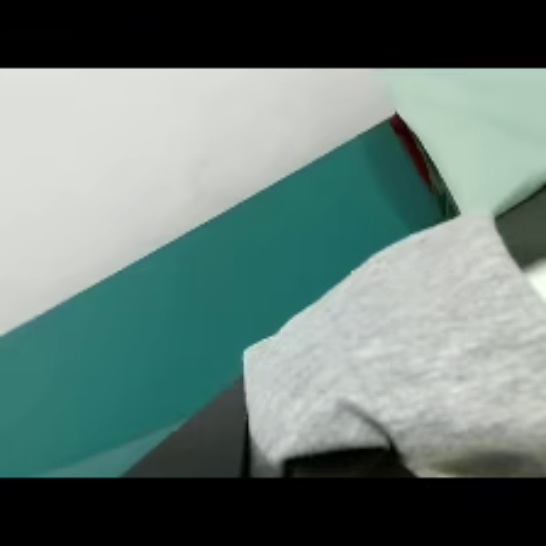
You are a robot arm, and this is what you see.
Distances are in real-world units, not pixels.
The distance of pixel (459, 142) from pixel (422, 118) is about fifty millimetres.
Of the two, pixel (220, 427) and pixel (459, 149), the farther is pixel (459, 149).
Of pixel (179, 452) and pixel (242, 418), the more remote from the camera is pixel (242, 418).
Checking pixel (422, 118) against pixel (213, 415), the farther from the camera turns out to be pixel (422, 118).
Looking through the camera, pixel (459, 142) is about five hundred six millimetres away.
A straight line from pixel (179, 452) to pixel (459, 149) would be four hundred seventy-two millimetres long.
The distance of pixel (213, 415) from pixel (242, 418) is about seven millimetres.
